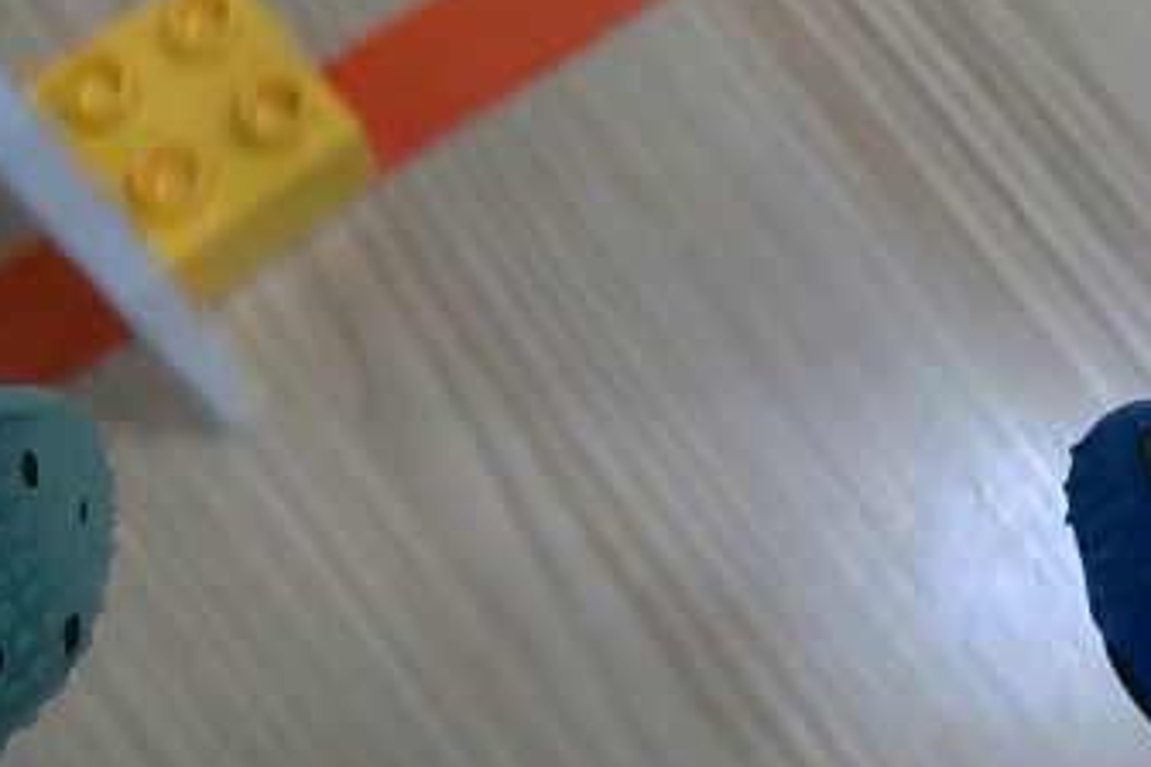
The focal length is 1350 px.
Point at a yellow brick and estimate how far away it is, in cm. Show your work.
Position in the image: (200, 121)
Edges: (122, 19), (297, 238)
Size in pixels = sqrt((297 - 122)**2 + (238 - 19)**2) = 280 px
Actual size ~ 3.6 cm
Depth = focal length * actual size / size in pixels = 1350 * 3.6 / 280 = 17.4 cm
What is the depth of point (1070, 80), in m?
0.21
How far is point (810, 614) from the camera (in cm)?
19.1
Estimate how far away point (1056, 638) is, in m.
0.19
